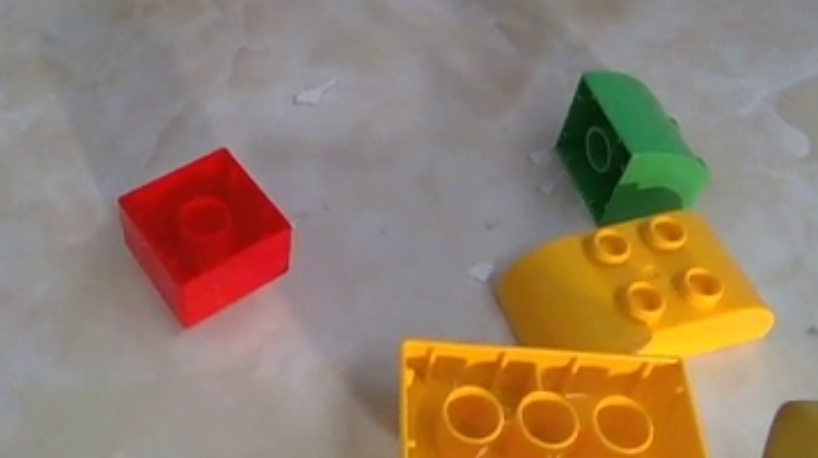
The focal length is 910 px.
Someone behind the camera is looking at the red lego at (207, 234). Which way should they turn their head to see the yellow lego at (516, 433), left or right? right
If the arm adds an item to the right end of the row formed by the yellow lego at (516, 433) and the red lego at (207, 234), which one does it go next to, the red lego at (207, 234) or the yellow lego at (516, 433)? the yellow lego
